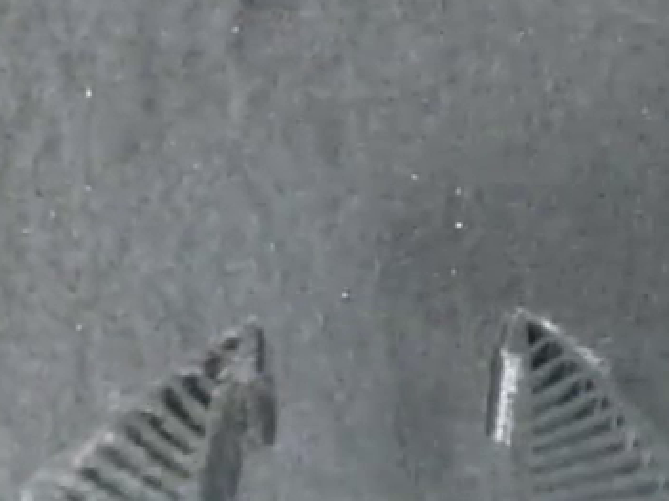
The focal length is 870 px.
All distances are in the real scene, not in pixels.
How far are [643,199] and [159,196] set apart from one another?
0.082 metres

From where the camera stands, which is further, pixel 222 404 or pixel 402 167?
pixel 402 167

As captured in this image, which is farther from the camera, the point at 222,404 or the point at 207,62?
the point at 207,62

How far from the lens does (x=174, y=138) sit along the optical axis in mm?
149

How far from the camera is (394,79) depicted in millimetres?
145

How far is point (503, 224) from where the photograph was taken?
14.5 centimetres

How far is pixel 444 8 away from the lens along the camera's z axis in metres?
0.144

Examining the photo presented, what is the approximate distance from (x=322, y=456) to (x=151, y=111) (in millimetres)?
66

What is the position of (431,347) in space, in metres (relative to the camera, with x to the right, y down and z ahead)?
(0.016, 0.016, 0.148)

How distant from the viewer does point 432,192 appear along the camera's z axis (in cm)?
14.6

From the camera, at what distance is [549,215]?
0.144m

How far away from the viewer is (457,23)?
14.4cm

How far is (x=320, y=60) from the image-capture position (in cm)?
14.6

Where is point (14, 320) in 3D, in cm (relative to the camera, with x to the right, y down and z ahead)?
(-5.6, 1.2, 15.4)

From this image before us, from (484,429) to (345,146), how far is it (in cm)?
5.4

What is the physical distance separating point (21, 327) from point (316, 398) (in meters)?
0.053

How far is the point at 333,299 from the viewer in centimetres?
14.9

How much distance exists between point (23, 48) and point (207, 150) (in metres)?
0.037

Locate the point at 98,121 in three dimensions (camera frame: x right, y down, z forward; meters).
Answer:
(-0.041, -0.022, 0.151)

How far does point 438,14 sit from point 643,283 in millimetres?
56
